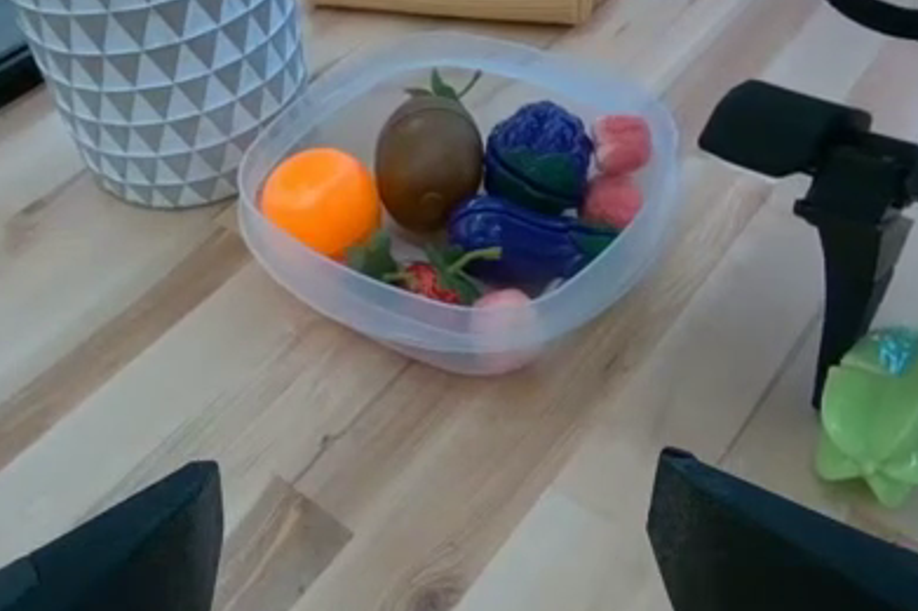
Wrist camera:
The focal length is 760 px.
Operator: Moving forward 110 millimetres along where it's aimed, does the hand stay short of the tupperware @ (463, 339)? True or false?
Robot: True.
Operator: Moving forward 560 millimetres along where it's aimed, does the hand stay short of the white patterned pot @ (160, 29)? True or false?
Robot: False.
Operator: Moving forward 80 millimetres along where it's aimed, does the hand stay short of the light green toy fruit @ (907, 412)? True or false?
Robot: True.
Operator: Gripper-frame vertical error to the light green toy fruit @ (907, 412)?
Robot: Down by 44 millimetres.
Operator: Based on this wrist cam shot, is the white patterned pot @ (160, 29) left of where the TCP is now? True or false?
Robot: True.
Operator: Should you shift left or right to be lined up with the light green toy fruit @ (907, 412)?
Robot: Right!
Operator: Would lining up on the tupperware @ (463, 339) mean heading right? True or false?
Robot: True.
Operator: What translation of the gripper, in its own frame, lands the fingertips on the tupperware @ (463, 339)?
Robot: Right by 28 millimetres, down by 34 millimetres and forward by 169 millimetres.
